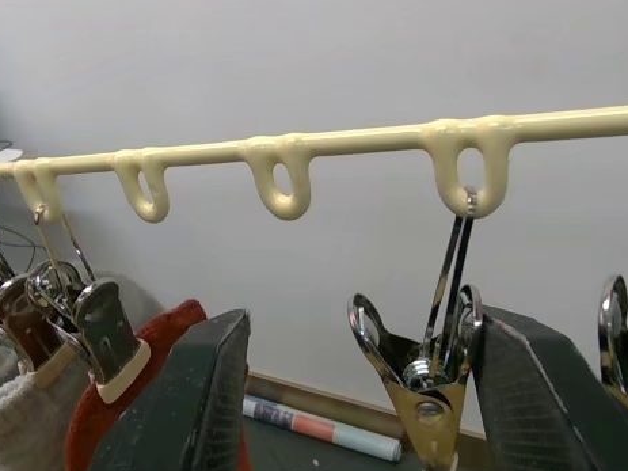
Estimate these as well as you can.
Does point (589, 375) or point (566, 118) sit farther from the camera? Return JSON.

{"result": "point (566, 118)"}

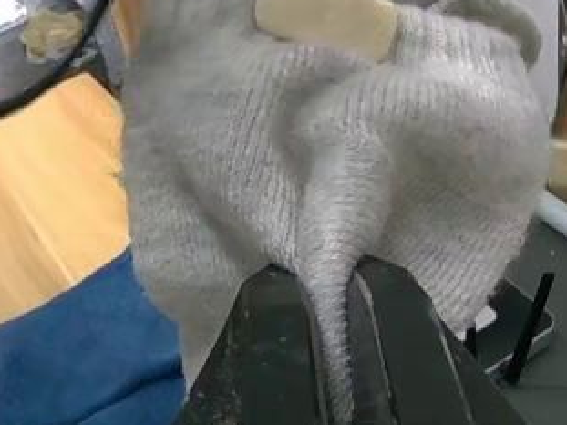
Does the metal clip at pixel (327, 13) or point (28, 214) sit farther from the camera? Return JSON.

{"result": "point (28, 214)"}

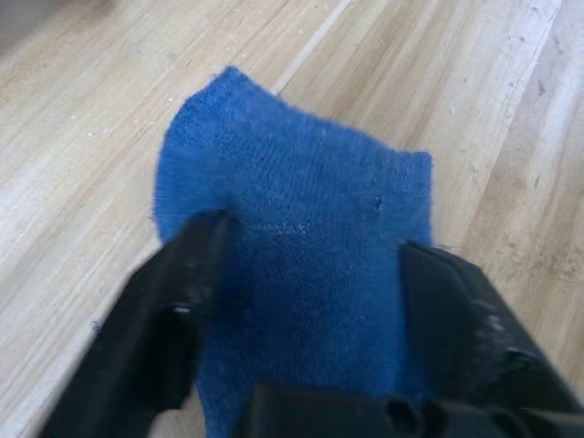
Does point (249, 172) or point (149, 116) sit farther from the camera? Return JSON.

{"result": "point (149, 116)"}

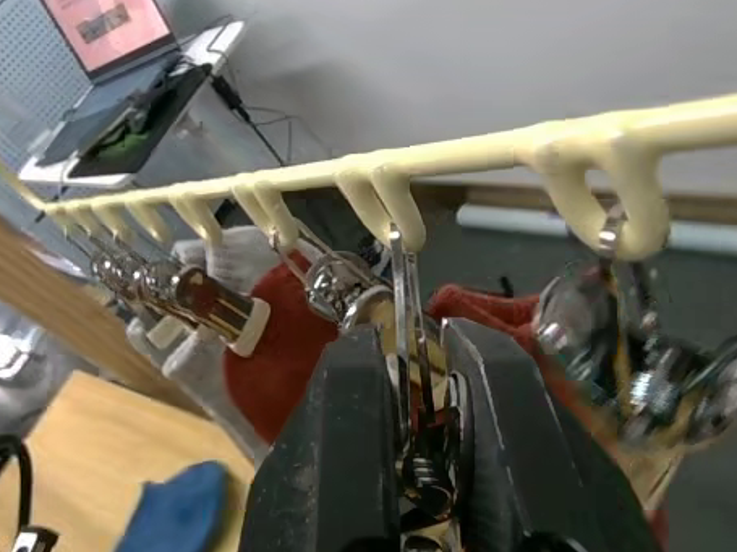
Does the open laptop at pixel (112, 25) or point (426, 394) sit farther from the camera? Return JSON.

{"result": "open laptop at pixel (112, 25)"}

